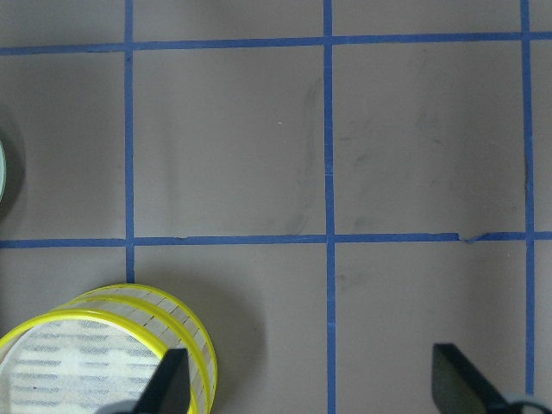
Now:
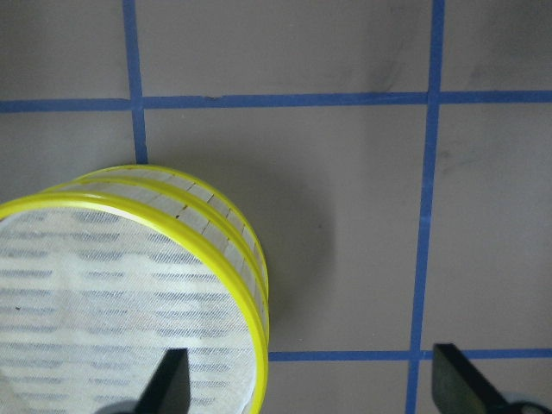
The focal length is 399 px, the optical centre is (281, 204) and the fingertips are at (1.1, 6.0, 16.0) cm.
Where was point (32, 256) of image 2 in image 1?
[49, 350]
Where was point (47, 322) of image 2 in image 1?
[53, 398]
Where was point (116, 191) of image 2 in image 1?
[107, 308]
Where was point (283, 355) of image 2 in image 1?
out of view
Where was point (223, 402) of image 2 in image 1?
out of view
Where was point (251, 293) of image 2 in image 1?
[191, 378]
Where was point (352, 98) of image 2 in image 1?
[275, 239]
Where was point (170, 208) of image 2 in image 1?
[141, 319]
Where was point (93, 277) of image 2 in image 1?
[88, 365]
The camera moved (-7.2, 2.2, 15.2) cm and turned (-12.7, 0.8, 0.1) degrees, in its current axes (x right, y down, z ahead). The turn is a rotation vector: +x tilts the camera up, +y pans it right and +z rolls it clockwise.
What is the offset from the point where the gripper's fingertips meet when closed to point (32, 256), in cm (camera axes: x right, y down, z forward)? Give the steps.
Match in image 1: (49, 350)
Lens distortion: small
Without the rotation = (49, 350) rotated by (12.7, -0.8, -0.1) degrees = (54, 257)
Disparity in x = 54 - 32 = 22 px
Pixels from centre = 54 - 281 = -227 px
Depth = (focal length * move right - pixels from centre * move ahead) / disparity = (399 * (-7.2) - (-227) * 15.2) / 22 = (-2872.8 - (-3450.4)) / 22 = 577.6 / 22 = 26.3 cm
Right of the camera = (x - centre x) * depth / focal length = (32 - 281) * 26.3 / 399 = -16.4 cm
Down from the camera = (y - centre y) * depth / focal length = (256 - 204) * 26.3 / 399 = 3.4 cm
From the fingertips = (right, down, depth) - fingertips = (-16.4, 3.4, 26.3) - (1.1, 6.0, 16.0) = (-17.5, -2.6, 10.3) cm
Is that point where the fingertips would close? no
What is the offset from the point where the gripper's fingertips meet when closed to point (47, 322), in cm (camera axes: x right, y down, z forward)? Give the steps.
Match in image 1: (53, 398)
Lens distortion: small, but there's too little parallax to triangulate reliably
Depth by eye ~ 27.8 cm
Right of the camera = (x - centre x) * depth / focal length = (47 - 281) * 27.8 / 399 = -16.3 cm
Down from the camera = (y - centre y) * depth / focal length = (322 - 204) * 27.8 / 399 = 8.2 cm
From the fingertips = (right, down, depth) - fingertips = (-16.3, 8.2, 27.8) - (1.1, 6.0, 16.0) = (-17.4, 2.2, 11.8) cm
Is that point where the fingertips would close? no
